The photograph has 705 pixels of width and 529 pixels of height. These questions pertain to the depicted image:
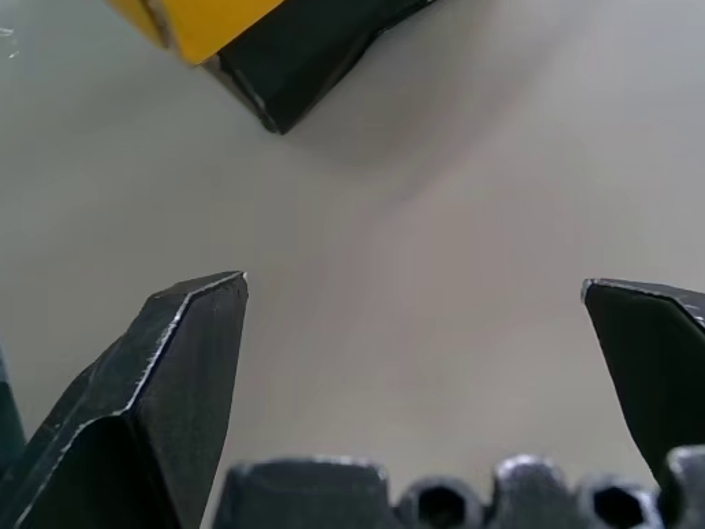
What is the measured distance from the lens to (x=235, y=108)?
19.5 centimetres

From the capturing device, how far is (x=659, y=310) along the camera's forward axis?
74 millimetres

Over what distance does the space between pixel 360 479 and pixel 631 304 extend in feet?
0.172

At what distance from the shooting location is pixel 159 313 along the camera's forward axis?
0.073 metres

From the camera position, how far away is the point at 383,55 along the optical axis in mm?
189

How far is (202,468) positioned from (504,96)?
0.483 ft

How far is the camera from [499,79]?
0.176m

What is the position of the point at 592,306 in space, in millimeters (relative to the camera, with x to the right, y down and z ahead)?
(43, 8, 95)

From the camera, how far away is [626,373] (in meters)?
0.085

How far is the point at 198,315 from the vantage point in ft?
0.248

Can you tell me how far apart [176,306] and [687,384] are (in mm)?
69

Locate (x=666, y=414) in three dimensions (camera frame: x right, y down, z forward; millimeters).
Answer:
(44, 21, 74)

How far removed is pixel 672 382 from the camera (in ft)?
0.235

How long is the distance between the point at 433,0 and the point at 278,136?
2.94 inches

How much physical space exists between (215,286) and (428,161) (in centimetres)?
10.2

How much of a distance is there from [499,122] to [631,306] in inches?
4.04

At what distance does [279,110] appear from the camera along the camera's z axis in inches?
7.10

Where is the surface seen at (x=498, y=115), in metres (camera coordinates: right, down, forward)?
(0.047, -0.048, 0.171)
